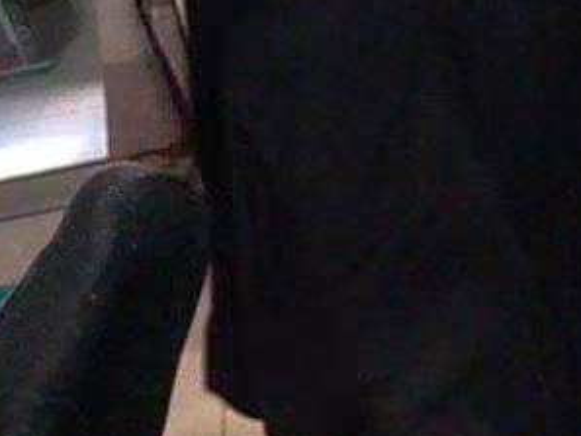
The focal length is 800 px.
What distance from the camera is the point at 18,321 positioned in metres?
0.07

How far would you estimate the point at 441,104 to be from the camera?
0.17 metres

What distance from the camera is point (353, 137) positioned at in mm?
180

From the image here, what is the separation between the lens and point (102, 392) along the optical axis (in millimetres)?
70

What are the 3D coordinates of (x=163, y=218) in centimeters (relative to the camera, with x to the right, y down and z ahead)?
(-1.4, 0.0, 8.9)

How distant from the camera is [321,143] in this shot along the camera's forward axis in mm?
181

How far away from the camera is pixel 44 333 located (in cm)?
6.8

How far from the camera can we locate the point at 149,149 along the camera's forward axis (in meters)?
1.05

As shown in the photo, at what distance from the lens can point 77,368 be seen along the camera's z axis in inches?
2.60

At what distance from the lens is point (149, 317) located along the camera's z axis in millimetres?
82

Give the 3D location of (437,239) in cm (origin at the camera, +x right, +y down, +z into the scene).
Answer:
(3.4, 0.5, 18.6)

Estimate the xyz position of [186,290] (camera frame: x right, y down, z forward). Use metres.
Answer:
(-0.012, 0.008, 0.096)
